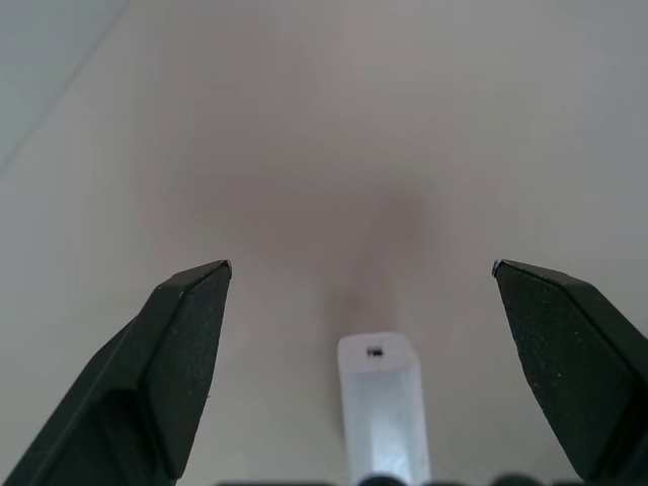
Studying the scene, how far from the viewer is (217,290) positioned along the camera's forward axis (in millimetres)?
93

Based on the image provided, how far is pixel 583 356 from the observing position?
0.069m

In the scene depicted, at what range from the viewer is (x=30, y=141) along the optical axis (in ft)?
0.491

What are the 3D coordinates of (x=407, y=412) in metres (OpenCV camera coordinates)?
(0.024, 0.048, 0.115)

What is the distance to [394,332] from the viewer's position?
0.133m

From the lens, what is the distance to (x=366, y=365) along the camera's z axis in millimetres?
117

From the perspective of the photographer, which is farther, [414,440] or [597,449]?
[414,440]

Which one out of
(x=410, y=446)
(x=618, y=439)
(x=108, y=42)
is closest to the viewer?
(x=618, y=439)

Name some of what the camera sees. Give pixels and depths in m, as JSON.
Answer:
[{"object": "charger", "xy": [384, 406], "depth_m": 0.114}]

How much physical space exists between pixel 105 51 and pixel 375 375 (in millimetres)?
149

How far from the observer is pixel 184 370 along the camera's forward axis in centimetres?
7.1

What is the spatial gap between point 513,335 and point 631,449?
3.5 cm

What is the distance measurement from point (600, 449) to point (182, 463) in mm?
71

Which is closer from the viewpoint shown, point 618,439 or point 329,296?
point 618,439

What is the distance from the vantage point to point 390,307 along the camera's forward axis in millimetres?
133

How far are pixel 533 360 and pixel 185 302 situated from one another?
7.3 centimetres

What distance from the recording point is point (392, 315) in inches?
5.22

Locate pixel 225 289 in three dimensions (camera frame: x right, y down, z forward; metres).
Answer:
(-0.025, 0.011, 0.100)
